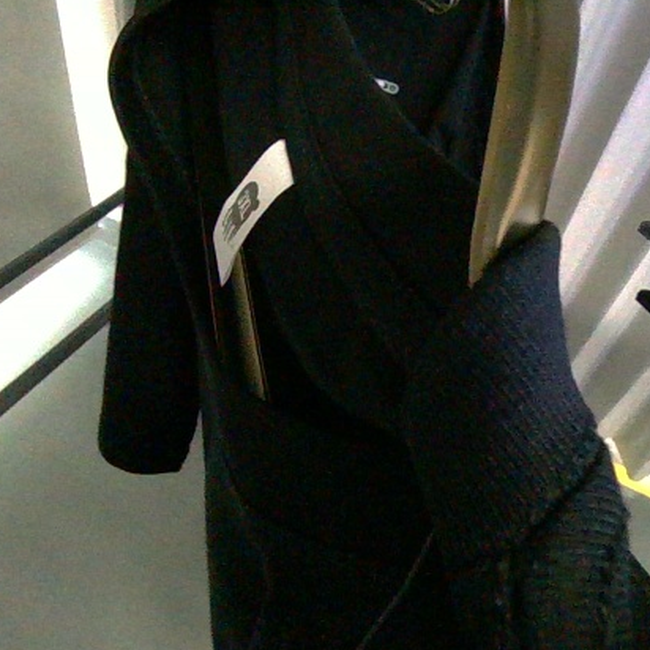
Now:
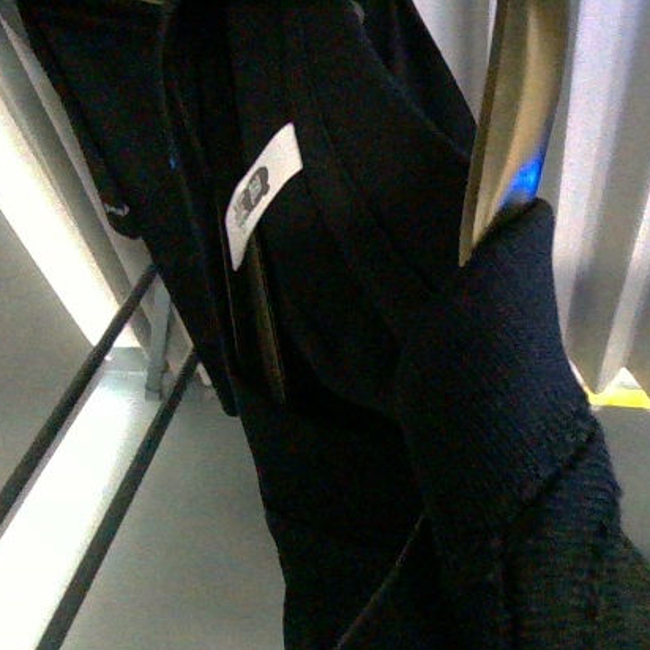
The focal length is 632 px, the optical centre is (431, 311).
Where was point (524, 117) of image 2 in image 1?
moved
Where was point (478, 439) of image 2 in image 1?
on the gripper
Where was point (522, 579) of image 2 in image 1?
on the gripper
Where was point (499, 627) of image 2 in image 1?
on the gripper
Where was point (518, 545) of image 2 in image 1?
on the gripper
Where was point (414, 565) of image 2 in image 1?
on the gripper
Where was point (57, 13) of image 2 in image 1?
out of view
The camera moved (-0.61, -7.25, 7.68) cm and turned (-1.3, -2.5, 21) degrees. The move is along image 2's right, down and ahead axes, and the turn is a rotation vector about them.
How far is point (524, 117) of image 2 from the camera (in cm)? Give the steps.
Match in image 1: it moved, so can't triangulate
Depth by eye ≈ 7.5 cm
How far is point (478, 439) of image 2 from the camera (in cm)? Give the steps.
Match in image 1: it moves with the camera, so can't triangulate
Depth by eye ≈ 6.5 cm
